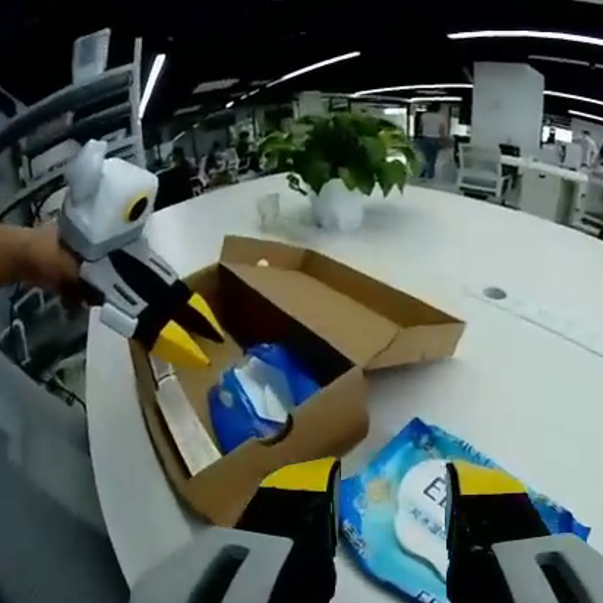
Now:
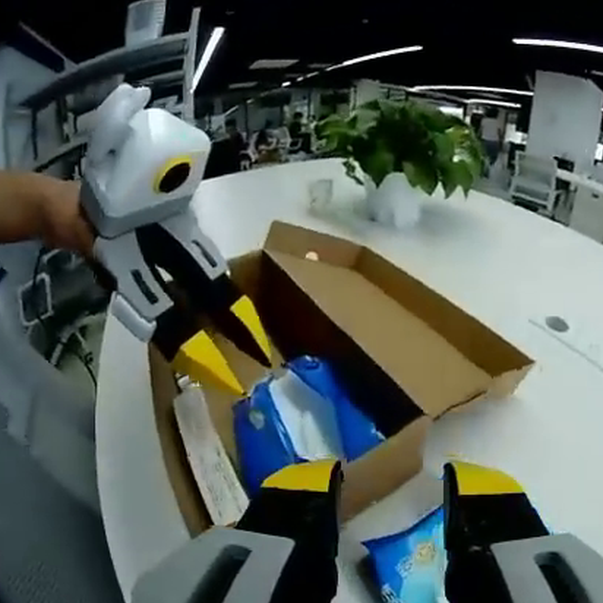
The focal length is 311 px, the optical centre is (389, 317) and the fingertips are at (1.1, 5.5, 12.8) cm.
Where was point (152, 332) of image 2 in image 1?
[135, 328]
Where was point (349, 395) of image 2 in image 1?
[299, 367]
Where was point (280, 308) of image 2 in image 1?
[239, 310]
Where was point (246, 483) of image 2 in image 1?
[220, 444]
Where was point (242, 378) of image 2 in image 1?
[208, 353]
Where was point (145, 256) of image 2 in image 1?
[119, 274]
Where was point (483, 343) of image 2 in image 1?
[420, 315]
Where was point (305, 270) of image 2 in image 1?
[258, 275]
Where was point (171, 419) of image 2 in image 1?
[156, 408]
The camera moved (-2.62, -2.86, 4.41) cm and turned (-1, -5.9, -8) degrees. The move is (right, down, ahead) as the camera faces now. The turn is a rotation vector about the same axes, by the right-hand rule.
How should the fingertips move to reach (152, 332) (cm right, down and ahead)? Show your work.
In image 1: (135, 328)
Lens distortion: too large to triangulate
Depth ≈ 13.6 cm
Right of the camera ≈ -13.2 cm
Down from the camera ≈ 0.9 cm
Offset = (right, down, depth) - fingertips = (-13.2, 0.9, 13.6) - (1.1, 5.5, 12.8) = (-14.3, -4.6, 0.8) cm
Would the fingertips close on that exact spot? no
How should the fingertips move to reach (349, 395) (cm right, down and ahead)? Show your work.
In image 1: (299, 367)
Lens distortion: small
With the camera's turn undone = (299, 367) rotated by (1, 5.9, 8) degrees = (327, 350)
Parallax in y = 350 - 395 = -45 px
Pixels from centre = 350 - 317 = 33 px
Depth = (focal length · move down - pixels from centre · move ahead) / parallax = (311 · (-2.86) - 33 · 4.41) / (-45) = (-889.46 - 145.53) / (-45) = -1034.99 / (-45) = 23.0 cm
Right of the camera ≈ -3.1 cm
Down from the camera ≈ 6.0 cm
Offset = (right, down, depth) - fingertips = (-3.1, 6.0, 23.0) - (1.1, 5.5, 12.8) = (-4.2, 0.5, 10.2) cm
Would the fingertips close on that exact spot? no
